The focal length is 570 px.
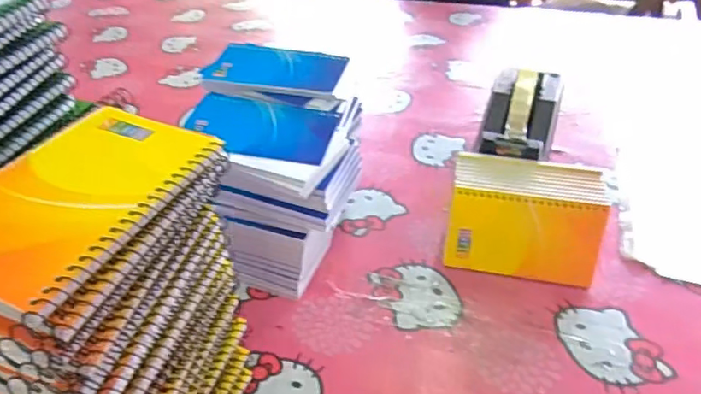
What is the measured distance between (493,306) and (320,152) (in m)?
0.209

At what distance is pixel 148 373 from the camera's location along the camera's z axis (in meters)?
0.274

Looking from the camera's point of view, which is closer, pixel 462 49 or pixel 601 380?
pixel 601 380

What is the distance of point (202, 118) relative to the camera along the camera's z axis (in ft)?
1.595

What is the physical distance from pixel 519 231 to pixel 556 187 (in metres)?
0.052

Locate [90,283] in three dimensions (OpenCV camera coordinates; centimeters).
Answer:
(-10.8, 3.6, 22.5)

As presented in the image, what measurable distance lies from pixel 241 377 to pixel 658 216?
465mm

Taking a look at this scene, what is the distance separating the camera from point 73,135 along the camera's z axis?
0.287 m

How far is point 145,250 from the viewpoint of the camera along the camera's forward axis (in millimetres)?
253

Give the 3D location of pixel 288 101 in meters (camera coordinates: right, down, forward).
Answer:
(-0.057, -0.087, 0.511)

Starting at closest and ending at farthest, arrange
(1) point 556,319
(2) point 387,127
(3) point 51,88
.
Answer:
(3) point 51,88, (1) point 556,319, (2) point 387,127

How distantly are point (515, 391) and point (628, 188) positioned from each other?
32.8cm

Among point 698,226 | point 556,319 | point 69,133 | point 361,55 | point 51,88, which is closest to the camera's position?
point 69,133

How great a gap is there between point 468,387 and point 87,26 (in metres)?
0.951

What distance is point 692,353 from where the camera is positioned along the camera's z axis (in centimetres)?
48.2

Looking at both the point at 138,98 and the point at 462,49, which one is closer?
the point at 138,98

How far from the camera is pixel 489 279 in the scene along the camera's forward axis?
0.543m

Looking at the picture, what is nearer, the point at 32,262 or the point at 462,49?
the point at 32,262

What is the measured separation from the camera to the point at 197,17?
3.581ft

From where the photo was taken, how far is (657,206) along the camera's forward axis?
63.9 cm

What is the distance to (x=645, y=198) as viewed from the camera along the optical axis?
64.9 centimetres

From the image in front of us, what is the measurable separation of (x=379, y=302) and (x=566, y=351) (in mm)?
156

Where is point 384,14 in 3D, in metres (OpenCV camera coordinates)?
(0.067, -0.379, 1.183)
